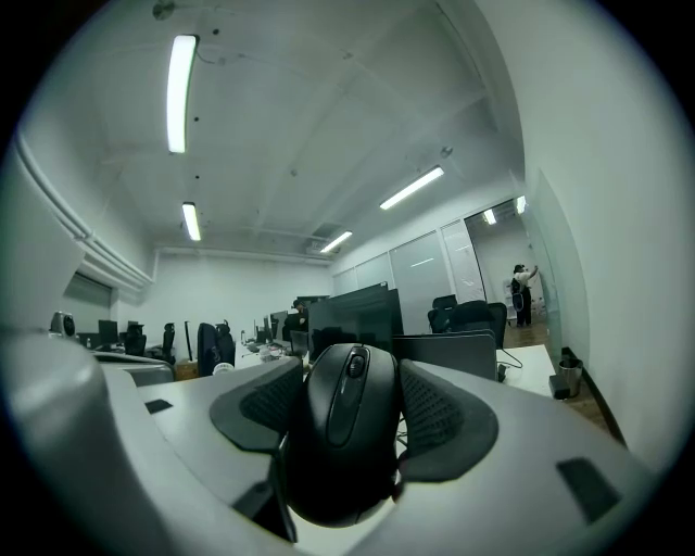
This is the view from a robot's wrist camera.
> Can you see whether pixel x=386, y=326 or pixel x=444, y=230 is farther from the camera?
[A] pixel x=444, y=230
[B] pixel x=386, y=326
[A] pixel x=444, y=230
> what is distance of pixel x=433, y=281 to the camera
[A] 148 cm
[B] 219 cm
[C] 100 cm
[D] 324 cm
[D] 324 cm
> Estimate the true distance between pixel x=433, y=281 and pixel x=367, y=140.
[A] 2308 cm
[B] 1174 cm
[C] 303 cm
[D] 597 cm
[C] 303 cm
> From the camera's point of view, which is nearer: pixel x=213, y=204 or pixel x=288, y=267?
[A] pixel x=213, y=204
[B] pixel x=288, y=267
[A] pixel x=213, y=204
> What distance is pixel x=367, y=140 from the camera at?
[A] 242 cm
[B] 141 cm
[A] 242 cm
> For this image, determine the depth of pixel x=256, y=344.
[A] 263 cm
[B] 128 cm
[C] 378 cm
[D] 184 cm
[A] 263 cm
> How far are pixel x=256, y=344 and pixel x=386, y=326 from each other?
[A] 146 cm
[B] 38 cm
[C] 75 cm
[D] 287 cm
[D] 287 cm
